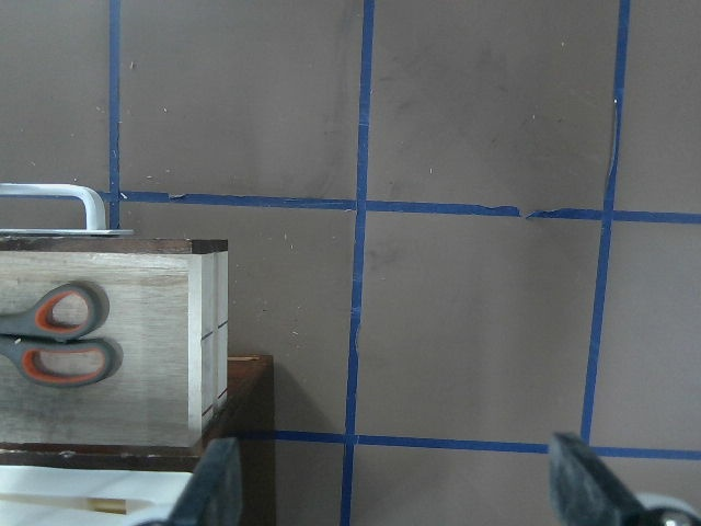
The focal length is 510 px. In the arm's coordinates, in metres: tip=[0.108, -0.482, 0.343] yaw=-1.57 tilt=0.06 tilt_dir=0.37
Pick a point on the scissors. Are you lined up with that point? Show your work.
Scissors: pixel (42, 345)
Going straight down, the gripper lands at: (376, 307)
Error right in the image ≈ -0.233 m
Error up in the image ≈ -0.003 m
Image right, in the arm's axes = (cos(yaw), sin(yaw)) = (cos(-1.57), sin(-1.57)) = (0.001, -1.000)
Image up, in the arm's axes = (-sin(yaw), cos(yaw)) = (1.000, 0.001)
Move = error right · image right + error up · image up = -0.233 · (0.001, -1.000) + (-0.003) · (1.000, 0.001) = (-0.003, 0.233) m
Goal = tip + move = (0.108, -0.482) + (-0.003, 0.233) = (0.105, -0.249) m
Length of the move = √((-0.003)² + 0.233²) = 0.233 m
Lined up (within 0.02 m)? 0.233 ≥ 0.02, so no
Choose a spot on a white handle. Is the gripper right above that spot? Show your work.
White handle: pixel (93, 205)
Going straight down, the gripper lands at: (376, 307)
Error right in the image ≈ -0.273 m
Error up in the image ≈ 0.105 m
Image right, in the arm's axes = (cos(yaw), sin(yaw)) = (cos(-1.57), sin(-1.57)) = (0.001, -1.000)
Image up, in the arm's axes = (-sin(yaw), cos(yaw)) = (1.000, 0.001)
Move = error right · image right + error up · image up = -0.273 · (0.001, -1.000) + 0.105 · (1.000, 0.001) = (0.105, 0.273) m
Goal = tip + move = (0.108, -0.482) + (0.105, 0.273) = (0.213, -0.209) m
Length of the move = √(0.105² + 0.273²) = 0.292 m
Lined up (within 0.02 m)? 0.292 ≥ 0.02, so no
